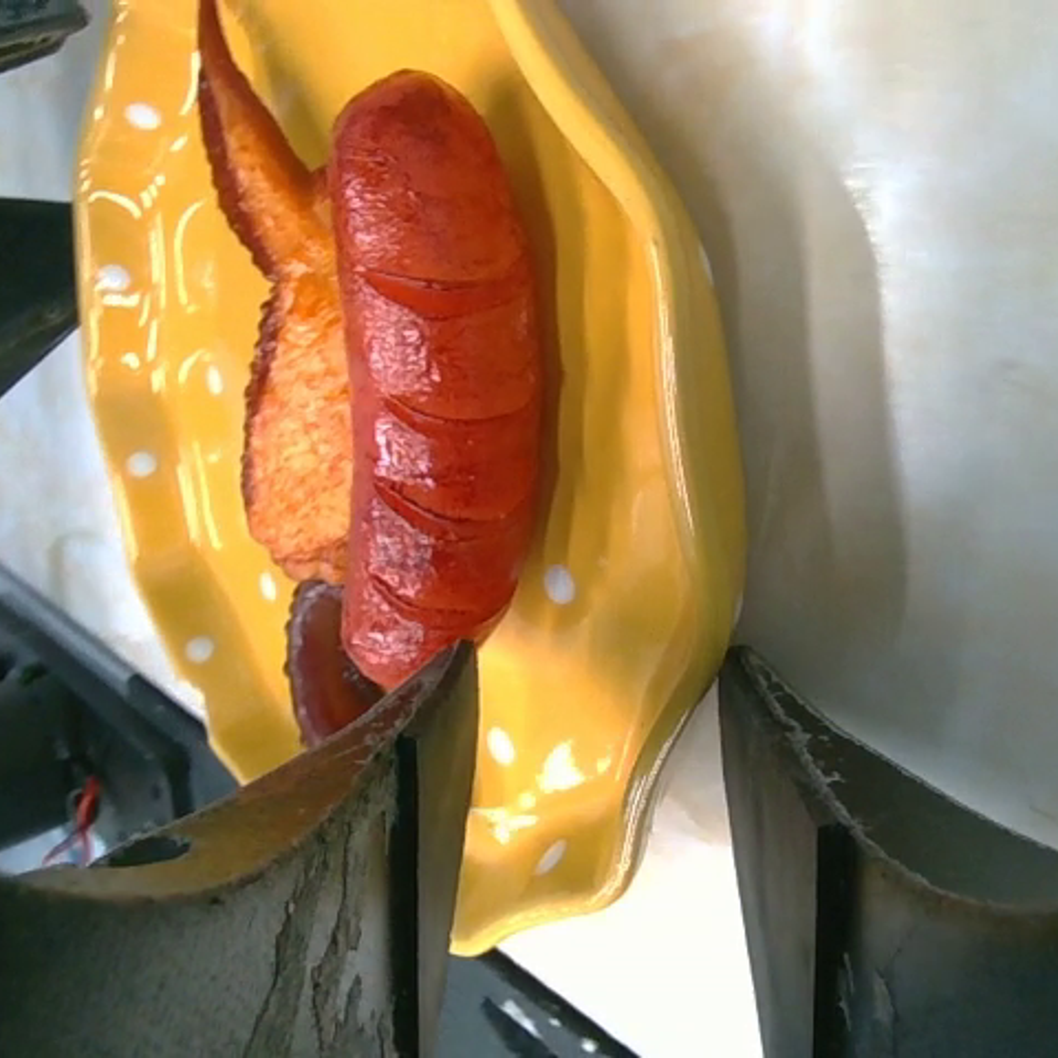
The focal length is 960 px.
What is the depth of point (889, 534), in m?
0.129
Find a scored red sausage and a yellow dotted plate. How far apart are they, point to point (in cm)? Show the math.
Scored red sausage: pixel (439, 296), depth ≈ 13.6 cm
Yellow dotted plate: pixel (600, 655), depth ≈ 16.3 cm
Gap across the image ≈ 5.9 cm
Depth gap = 16.3 - 13.6 = 2.7 cm
Total distance = √(gap across the image² + depth gap²) = √(5.9² + 2.7²) = 6.5 cm
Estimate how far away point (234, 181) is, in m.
0.162
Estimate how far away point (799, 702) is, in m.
0.117
